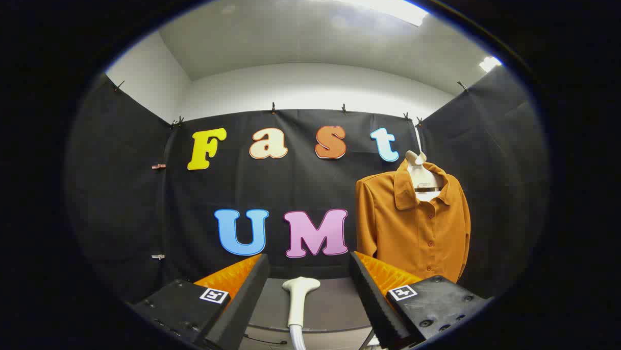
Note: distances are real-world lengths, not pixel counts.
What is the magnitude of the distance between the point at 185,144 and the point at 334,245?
50.36 inches

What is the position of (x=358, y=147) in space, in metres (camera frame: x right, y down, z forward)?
(0.324, -0.214, 1.074)

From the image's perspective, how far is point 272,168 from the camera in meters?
0.970

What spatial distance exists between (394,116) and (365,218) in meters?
1.221

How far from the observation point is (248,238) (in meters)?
0.835

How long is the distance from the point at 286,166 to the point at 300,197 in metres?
0.230

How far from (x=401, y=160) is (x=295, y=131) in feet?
2.556

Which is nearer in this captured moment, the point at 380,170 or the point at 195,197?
the point at 195,197

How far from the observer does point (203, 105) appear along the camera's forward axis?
1459 millimetres

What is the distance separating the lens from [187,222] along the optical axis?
80.9 cm

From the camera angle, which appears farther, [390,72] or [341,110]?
[390,72]

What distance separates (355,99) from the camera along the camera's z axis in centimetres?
156.6

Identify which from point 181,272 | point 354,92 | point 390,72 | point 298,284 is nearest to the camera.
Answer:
point 298,284

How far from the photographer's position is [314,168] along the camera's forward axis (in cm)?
99.7

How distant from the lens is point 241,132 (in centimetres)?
102.0

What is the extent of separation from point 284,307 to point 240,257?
0.607 metres

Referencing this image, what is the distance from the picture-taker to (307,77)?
165.1cm

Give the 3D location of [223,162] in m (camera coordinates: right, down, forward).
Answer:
(-0.542, -0.099, 0.947)

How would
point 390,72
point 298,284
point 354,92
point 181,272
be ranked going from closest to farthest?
point 298,284, point 181,272, point 354,92, point 390,72

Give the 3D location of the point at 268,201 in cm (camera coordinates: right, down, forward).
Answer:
(-23.6, 16.7, 91.1)

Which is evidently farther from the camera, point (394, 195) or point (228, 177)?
point (228, 177)

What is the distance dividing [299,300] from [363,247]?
0.235 meters

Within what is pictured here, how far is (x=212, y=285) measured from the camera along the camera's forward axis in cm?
7.2
